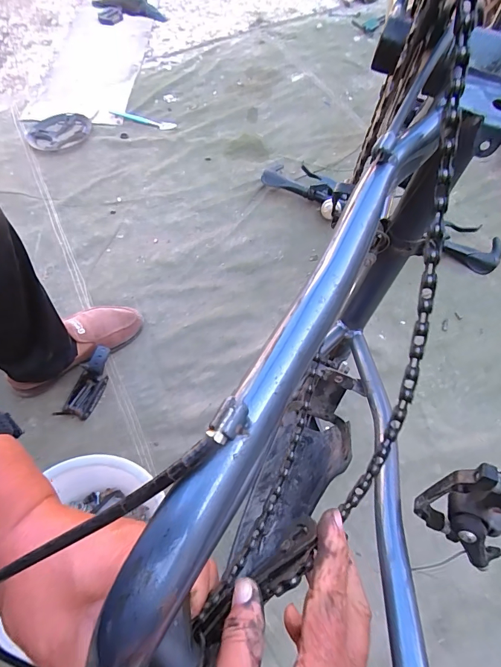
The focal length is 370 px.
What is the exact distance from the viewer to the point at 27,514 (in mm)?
225

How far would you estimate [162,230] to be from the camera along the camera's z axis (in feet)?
2.891

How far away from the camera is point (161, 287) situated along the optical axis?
0.808 meters

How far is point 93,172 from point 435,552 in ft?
3.659

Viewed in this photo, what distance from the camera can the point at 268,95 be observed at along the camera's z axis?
1.085 meters

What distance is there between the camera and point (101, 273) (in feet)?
2.713

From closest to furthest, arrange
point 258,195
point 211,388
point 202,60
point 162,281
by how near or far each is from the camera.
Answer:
point 211,388 → point 162,281 → point 258,195 → point 202,60

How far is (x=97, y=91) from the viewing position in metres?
1.103

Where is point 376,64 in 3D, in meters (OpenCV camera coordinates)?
(0.082, -0.176, 0.241)

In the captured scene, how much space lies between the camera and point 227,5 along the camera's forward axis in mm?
1347

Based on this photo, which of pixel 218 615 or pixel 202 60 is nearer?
pixel 218 615

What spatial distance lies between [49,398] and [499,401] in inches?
32.32

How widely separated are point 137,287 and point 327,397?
547 mm

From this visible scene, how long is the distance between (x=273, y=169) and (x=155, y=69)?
0.635 m

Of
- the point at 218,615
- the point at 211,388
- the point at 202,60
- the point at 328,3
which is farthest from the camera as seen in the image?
the point at 328,3

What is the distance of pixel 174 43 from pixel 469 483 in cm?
150.6

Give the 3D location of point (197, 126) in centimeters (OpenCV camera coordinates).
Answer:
(-14.9, -58.3, 104.2)

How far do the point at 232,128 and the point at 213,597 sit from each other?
109.0 cm

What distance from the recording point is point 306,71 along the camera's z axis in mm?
1112

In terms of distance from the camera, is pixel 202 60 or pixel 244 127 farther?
pixel 202 60

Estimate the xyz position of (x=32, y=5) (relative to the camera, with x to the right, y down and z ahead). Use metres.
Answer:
(-0.857, -1.295, 1.456)

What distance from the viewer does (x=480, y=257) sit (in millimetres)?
800
